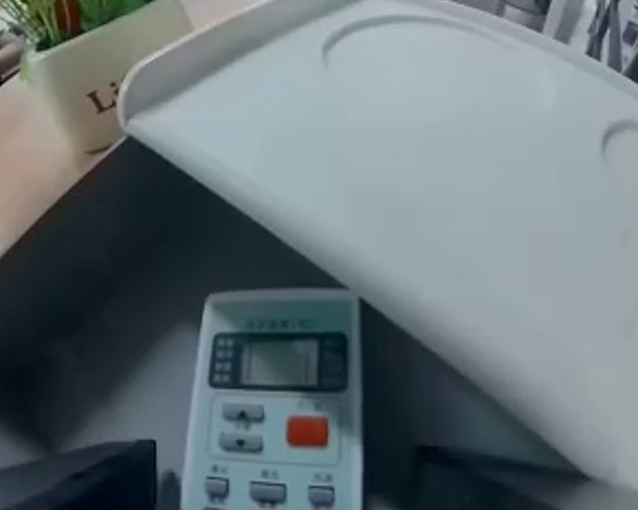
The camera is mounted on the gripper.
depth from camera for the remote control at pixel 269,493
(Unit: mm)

Somewhere near 72 millimeters.

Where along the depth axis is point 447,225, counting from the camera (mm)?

Roughly 68 millimeters from the viewpoint.

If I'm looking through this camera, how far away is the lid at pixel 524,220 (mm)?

69 millimeters.

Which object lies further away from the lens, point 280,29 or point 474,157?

Point 280,29 is the farther one.

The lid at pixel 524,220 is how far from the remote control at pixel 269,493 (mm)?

The distance is about 91 millimeters.

